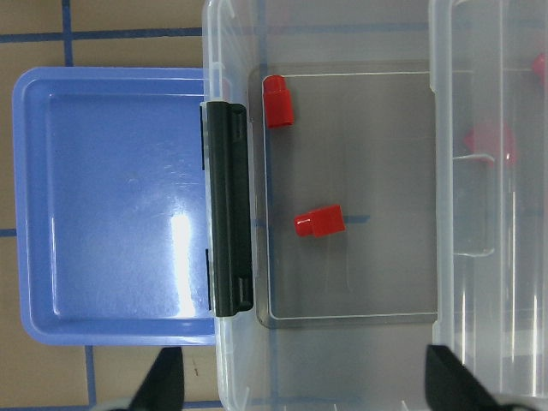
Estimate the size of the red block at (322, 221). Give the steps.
Real span ≈ 5.6 cm
Opposite edges: (296, 228), (341, 217)
Apparent span = √((341 − 296)² + (228 − 217)²) = 46 px
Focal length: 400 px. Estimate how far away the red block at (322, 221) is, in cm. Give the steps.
Distance = focal length × real span ÷ apparent span = 400 × 5.6 ÷ 46 = 48.7 cm
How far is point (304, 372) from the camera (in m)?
0.516
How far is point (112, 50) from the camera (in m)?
0.487
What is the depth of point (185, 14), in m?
0.485
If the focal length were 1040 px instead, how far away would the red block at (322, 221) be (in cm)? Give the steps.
Distance = focal length × real span ÷ apparent span = 1040 × 5.6 ÷ 46 = 126.6 cm
